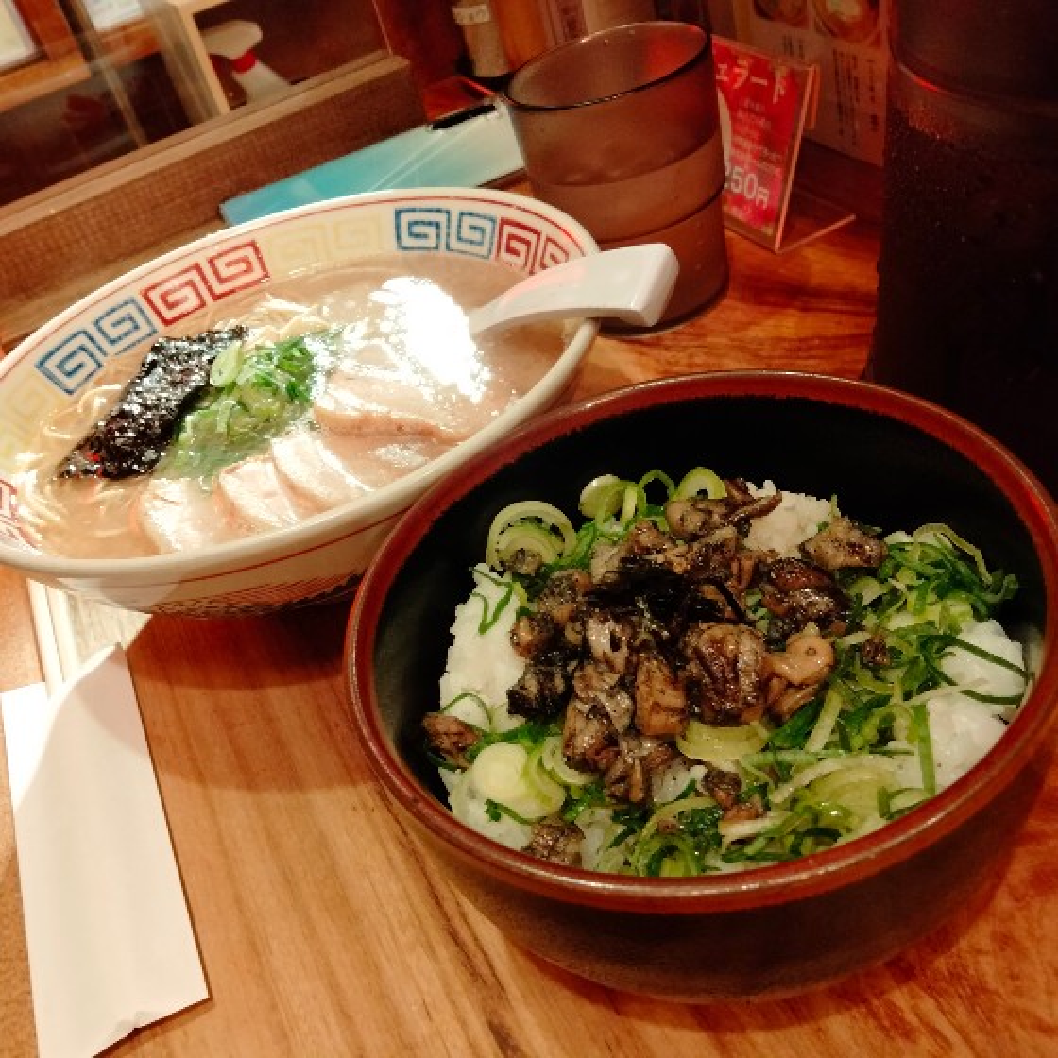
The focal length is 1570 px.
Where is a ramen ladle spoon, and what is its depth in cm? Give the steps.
Pixel: (588, 290)
Endpoints: (469, 316), (679, 269)
Size in pixels = √((679 - 469)² + (316 - 269)²) = 215 px
True size ≈ 6.7 cm
Depth = focal length · true size / size in pixels = 1570 · 6.7 / 215 = 48.9 cm
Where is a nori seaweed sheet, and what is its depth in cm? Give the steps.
Pixel: (150, 409)
Endpoints: (85, 477), (229, 327)
Size in pixels = √((229 - 85)² + (477 - 327)²) = 208 px
True size ≈ 7.5 cm
Depth = focal length · true size / size in pixels = 1570 · 7.5 / 208 = 56.6 cm
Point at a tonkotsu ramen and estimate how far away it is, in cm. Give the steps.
Pixel: (291, 409)
Endpoints: (23, 526), (560, 325)
Size in pixels = √((560 - 23)² + (526 - 325)²) = 573 px
True size ≈ 20.3 cm
Depth = focal length · true size / size in pixels = 1570 · 20.3 / 573 = 55.6 cm
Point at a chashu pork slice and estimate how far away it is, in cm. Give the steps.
Pixel: (395, 407)
Endpoints: (318, 397), (490, 418)
Size in pixels = √((490 - 318)² + (418 - 397)²) = 173 px
True size ≈ 5.9 cm
Depth = focal length · true size / size in pixels = 1570 · 5.9 / 173 = 53.5 cm
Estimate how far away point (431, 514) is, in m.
0.443
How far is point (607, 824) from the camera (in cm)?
40.9
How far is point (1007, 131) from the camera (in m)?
0.408
